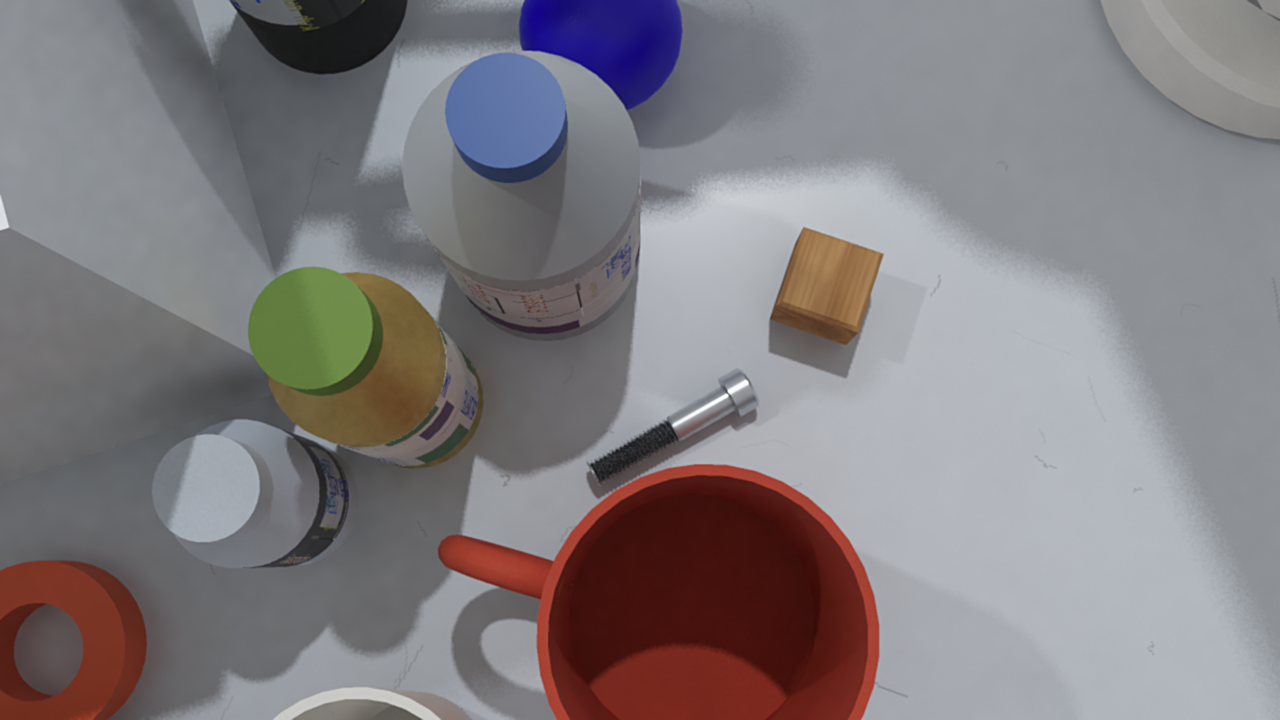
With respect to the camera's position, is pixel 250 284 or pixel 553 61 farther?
pixel 250 284

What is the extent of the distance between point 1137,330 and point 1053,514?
2.89 inches

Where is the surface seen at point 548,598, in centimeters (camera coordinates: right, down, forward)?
(-2.4, 6.3, 34.0)

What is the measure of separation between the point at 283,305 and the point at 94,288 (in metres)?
0.042

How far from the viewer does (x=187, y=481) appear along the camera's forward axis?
361 mm

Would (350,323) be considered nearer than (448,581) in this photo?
Yes

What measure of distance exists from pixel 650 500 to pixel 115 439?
186mm

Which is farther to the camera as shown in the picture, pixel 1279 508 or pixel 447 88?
pixel 1279 508

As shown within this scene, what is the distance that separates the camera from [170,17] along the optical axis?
43.5 cm

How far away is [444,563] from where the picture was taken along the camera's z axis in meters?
0.373

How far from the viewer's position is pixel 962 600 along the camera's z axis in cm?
44.8

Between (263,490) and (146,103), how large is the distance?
11.5cm

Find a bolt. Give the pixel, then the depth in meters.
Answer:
[681, 424], 0.445 meters

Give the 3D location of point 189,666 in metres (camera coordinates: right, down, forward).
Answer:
(-0.155, 0.105, 0.445)

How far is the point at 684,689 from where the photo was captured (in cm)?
44.0

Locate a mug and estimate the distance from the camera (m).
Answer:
[696,603], 0.444 m

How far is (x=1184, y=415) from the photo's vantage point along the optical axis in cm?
45.8

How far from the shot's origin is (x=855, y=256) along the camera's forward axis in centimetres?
43.7

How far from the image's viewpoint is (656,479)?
0.345 m
